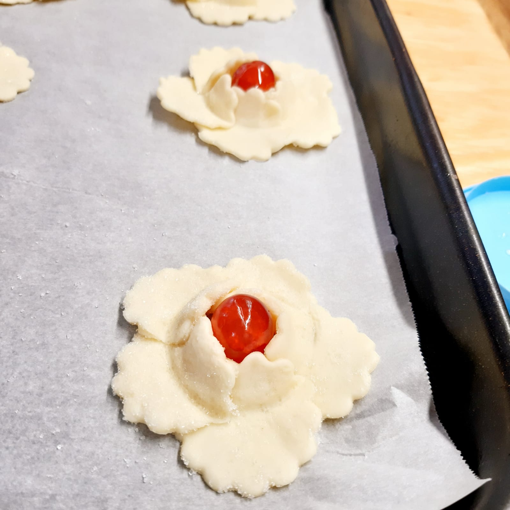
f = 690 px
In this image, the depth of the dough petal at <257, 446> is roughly 21.2 centimetres.
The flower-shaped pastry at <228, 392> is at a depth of 21.4 centimetres.
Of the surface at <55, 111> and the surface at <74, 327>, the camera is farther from the surface at <55, 111>.
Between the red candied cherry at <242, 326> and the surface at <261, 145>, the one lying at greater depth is the surface at <261, 145>.
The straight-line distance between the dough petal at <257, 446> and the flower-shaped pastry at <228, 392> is 1.8 centimetres.
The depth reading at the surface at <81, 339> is 22.9 centimetres.
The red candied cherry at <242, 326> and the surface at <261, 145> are 9.9 centimetres apart.
